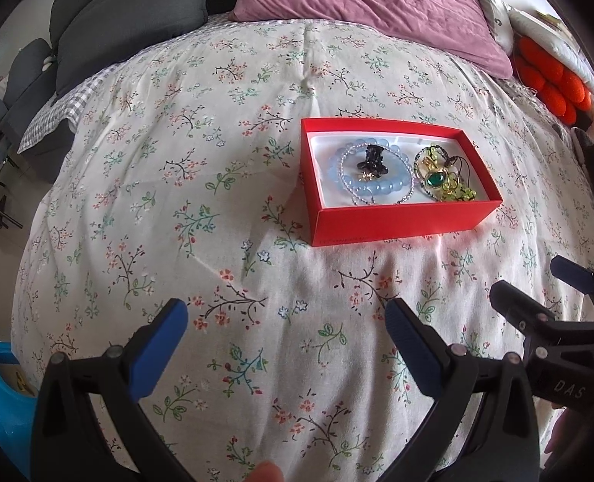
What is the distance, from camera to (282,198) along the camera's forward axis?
20.3cm

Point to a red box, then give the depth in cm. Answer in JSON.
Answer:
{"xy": [402, 222], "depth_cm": 16.5}

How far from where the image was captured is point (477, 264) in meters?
0.182

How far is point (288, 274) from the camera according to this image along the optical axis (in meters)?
0.179

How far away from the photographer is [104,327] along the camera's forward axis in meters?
0.151

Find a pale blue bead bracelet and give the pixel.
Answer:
[375,187]

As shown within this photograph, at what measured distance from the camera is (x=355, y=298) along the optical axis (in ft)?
0.572

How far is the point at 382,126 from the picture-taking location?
186mm

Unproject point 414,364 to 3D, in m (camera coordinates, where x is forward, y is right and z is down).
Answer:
(0.076, 0.048, 0.049)

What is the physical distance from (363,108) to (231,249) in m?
0.235

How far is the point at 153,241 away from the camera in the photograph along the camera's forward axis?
187mm

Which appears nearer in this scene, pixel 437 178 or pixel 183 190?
pixel 437 178

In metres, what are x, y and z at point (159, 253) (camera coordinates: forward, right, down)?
(0.182, -0.120, 0.012)

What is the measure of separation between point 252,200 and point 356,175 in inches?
3.55

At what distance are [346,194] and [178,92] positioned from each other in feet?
1.098

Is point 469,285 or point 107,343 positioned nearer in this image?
point 107,343

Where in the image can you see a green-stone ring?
(434, 180)

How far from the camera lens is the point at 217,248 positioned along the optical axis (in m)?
0.184

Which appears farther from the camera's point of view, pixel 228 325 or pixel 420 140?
pixel 420 140

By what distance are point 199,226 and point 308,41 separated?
0.346 m

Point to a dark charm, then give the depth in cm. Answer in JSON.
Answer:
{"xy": [372, 159], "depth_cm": 17.0}
